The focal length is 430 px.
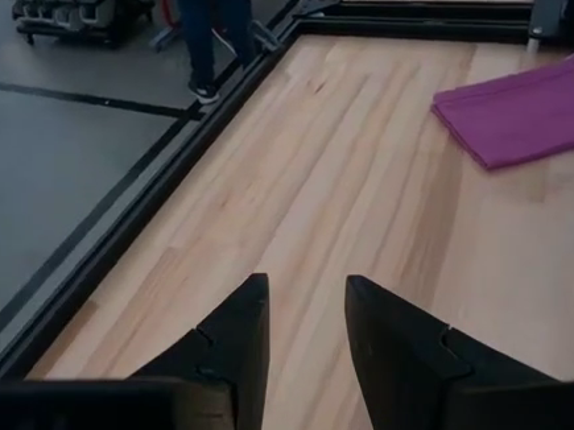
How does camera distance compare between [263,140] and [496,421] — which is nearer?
[496,421]

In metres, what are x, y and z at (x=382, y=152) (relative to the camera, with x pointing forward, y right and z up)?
(0.445, 0.097, 0.064)

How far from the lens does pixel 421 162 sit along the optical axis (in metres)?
0.426

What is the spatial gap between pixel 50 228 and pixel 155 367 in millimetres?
1871

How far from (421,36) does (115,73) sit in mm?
2362

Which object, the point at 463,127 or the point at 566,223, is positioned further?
the point at 463,127

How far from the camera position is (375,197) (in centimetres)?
40.5

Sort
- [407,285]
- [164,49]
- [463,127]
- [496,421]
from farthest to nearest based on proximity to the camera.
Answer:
[164,49], [463,127], [407,285], [496,421]

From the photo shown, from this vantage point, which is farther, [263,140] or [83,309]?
[263,140]

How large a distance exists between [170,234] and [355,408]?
0.232 meters

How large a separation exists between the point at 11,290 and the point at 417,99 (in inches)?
61.56

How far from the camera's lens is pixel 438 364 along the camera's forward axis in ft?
0.207

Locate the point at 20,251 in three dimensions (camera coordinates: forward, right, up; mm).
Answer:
(1614, -1043, -142)

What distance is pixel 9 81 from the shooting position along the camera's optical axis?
2651mm

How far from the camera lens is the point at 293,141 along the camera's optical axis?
18.85 inches

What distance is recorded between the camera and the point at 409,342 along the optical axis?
70 mm

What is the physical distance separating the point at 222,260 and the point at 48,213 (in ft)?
5.459

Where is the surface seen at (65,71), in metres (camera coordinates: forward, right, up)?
(2.631, -1.397, 0.901)

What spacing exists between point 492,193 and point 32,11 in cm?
337.0

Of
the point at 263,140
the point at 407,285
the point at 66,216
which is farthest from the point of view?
the point at 66,216

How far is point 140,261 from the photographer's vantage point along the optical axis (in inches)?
15.39

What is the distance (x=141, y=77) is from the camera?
2.437m

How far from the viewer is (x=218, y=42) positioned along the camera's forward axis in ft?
8.528
